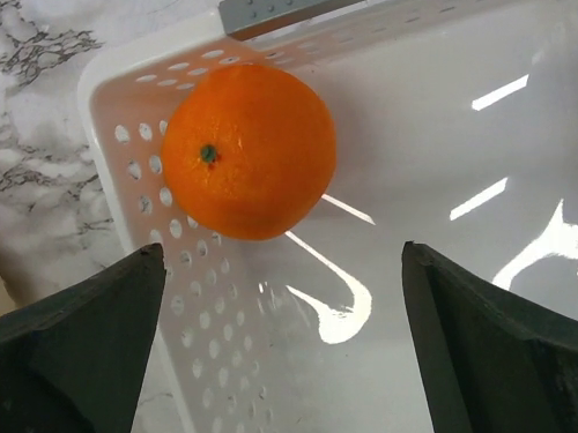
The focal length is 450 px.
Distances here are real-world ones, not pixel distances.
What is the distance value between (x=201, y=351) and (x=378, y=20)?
159 millimetres

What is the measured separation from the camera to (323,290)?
25.0cm

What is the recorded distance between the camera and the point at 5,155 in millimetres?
285

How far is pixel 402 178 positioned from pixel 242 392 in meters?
0.133

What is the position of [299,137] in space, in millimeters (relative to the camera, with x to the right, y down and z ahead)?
(4, -29, 167)

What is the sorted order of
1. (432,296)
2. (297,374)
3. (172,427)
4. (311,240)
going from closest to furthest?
(432,296) < (311,240) < (297,374) < (172,427)

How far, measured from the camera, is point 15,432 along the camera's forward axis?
74 mm

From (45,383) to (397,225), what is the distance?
7.08 inches

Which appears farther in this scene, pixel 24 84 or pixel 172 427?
pixel 172 427

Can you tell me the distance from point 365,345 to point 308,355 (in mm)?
34

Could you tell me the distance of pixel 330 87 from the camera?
8.76 inches

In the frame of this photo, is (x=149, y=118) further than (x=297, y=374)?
No

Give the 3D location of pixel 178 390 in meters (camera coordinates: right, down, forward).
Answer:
(-0.044, 0.070, 0.186)

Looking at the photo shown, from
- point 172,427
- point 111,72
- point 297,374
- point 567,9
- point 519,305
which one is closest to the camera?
point 519,305

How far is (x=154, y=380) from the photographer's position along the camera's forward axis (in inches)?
11.73

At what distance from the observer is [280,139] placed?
0.166m

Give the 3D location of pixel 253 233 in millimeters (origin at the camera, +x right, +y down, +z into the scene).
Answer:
(-15, 7, 190)

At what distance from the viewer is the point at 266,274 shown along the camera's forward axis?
256 millimetres

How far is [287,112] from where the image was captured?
0.166 meters

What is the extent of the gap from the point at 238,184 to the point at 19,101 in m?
0.186

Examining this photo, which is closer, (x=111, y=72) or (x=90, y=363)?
(x=90, y=363)

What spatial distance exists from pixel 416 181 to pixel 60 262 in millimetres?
226

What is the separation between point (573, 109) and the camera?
19.8 centimetres
